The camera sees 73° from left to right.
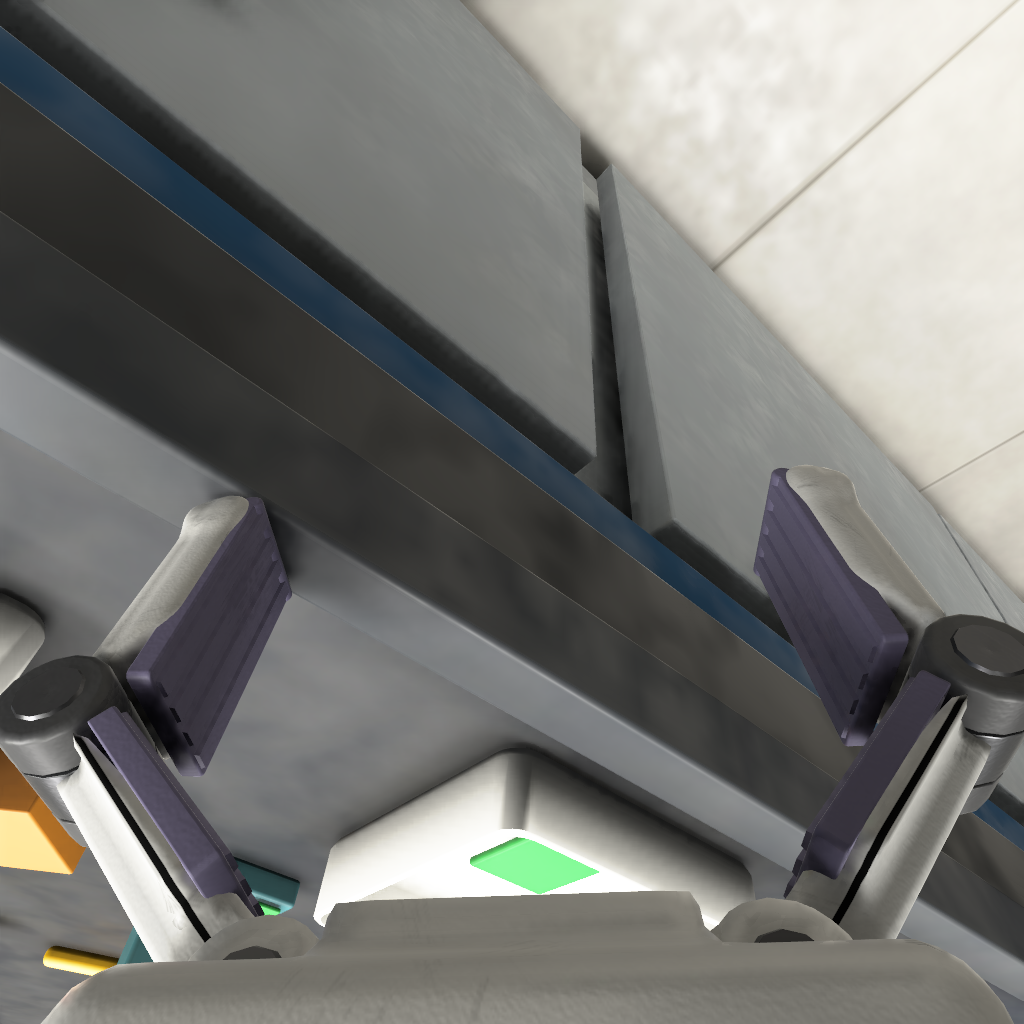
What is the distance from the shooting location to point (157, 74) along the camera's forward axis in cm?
22.4

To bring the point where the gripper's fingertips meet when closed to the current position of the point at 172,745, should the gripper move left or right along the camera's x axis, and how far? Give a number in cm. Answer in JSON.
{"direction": "left", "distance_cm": 5.1}

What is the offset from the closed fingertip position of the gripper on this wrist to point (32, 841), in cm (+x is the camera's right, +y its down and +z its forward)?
(-16.8, 11.1, 10.3)

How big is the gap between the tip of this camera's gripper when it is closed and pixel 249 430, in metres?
0.057

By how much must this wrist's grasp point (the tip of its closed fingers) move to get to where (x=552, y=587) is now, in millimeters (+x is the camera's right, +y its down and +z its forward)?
(10, 16, 46)

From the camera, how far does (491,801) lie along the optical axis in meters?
0.213

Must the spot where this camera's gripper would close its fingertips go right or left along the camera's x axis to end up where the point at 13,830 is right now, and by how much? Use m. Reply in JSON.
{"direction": "left", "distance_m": 0.170}

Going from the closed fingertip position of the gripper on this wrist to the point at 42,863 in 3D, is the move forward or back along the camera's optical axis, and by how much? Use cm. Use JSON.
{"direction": "forward", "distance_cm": 11.5}

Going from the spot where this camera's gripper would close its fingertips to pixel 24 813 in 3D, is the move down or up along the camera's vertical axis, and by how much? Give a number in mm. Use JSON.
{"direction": "down", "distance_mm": 95}

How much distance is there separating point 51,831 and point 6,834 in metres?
0.014

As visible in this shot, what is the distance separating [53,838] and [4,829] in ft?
0.050

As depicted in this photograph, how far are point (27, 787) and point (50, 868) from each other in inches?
1.82

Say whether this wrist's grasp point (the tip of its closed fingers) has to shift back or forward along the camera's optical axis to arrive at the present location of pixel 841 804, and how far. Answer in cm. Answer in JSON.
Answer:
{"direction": "back", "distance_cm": 6.3}

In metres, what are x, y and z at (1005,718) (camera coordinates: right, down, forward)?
(0.061, 0.025, 0.084)

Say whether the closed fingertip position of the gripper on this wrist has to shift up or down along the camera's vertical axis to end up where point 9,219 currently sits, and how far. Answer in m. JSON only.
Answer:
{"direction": "up", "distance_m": 0.057}

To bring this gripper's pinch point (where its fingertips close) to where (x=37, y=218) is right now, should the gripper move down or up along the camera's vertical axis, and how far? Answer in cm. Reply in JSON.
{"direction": "up", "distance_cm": 6.3}

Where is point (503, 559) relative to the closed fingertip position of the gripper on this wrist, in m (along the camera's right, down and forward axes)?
(-0.003, 0.008, 0.037)

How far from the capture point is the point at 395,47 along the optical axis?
43.7 centimetres

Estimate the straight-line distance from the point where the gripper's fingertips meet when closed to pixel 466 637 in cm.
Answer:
3.1

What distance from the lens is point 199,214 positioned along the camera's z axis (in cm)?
18.4
